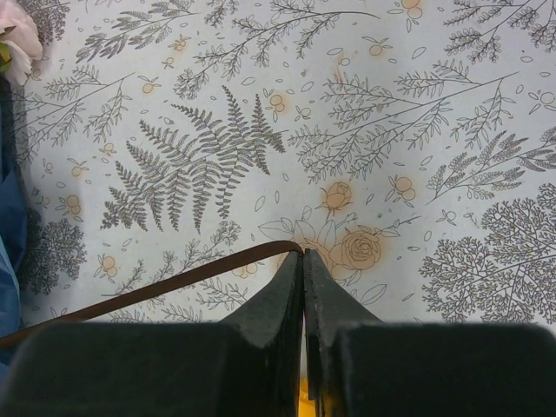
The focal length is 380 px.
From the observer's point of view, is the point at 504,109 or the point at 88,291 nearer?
the point at 504,109

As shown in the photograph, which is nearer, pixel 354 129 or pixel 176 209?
pixel 354 129

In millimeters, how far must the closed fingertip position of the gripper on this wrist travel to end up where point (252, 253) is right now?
123

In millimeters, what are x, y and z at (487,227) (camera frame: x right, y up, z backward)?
(134, -12, -230)

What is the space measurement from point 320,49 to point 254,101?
0.197 feet

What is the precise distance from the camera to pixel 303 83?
10.65 inches

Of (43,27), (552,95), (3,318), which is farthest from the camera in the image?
(43,27)

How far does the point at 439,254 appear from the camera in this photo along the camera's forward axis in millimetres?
236

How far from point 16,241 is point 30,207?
36mm

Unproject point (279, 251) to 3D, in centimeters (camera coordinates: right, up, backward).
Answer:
(0.1, -3.0, -26.3)

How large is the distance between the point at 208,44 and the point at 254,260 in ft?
0.55

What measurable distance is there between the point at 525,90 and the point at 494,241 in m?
0.10

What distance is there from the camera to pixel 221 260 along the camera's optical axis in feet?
0.90

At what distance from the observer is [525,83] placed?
0.23m

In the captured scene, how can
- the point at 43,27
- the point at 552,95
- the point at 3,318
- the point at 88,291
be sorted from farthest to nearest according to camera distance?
1. the point at 43,27
2. the point at 88,291
3. the point at 3,318
4. the point at 552,95

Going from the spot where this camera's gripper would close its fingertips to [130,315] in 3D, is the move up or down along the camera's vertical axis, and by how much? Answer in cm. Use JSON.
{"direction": "down", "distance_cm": 6.0}

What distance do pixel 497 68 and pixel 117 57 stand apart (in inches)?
11.23

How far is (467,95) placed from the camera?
24.0 centimetres

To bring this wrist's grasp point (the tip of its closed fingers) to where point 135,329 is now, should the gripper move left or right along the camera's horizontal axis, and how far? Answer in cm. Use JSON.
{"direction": "left", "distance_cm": 2.3}

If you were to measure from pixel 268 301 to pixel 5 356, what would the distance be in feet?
0.86

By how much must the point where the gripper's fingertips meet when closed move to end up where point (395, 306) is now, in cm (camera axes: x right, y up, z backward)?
(6.7, -4.4, -9.1)

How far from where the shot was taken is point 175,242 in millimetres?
284

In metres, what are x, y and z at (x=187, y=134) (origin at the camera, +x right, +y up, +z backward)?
(-0.068, 0.056, -0.290)

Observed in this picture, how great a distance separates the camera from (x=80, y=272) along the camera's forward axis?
30.3 centimetres

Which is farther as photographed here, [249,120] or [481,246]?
[249,120]

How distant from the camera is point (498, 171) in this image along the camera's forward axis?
23.1 centimetres

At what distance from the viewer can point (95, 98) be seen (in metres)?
0.31
